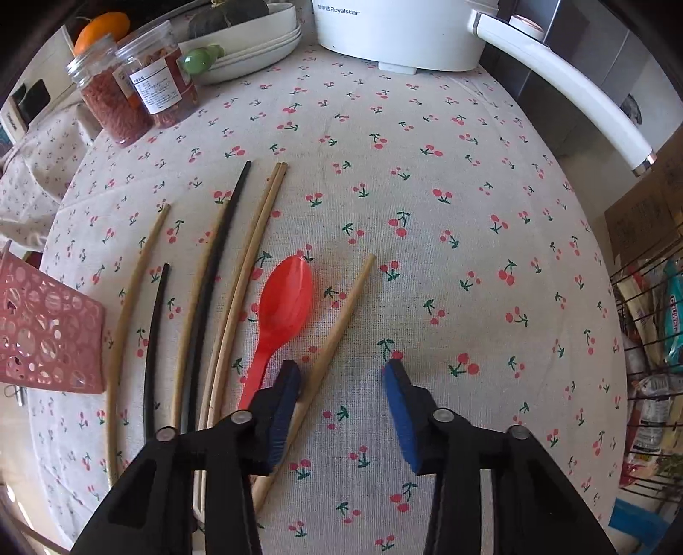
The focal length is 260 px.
Operator: Which is at less depth: the spot at pixel (475,125) or the spot at pixel (153,348)?
Robot: It's the spot at pixel (153,348).
Operator: Judging from the image, how far is the red spoon at (283,308) from the spot at pixel (446,182)? No need to be exact.
Robot: The distance is about 136mm.
Operator: Note to self: check how much farther the spot at pixel (181,238) is from the camera than the red spoon at (283,308). No need to be exact.
Robot: Around 26mm, I think.
Operator: So how far is the spot at pixel (321,103) from the spot at pixel (475,125)? No need to be exact.
Robot: 141mm or so.
Operator: Determine whether the spot at pixel (431,106) is positioned farther from the camera than the spot at pixel (446,182).
Robot: yes
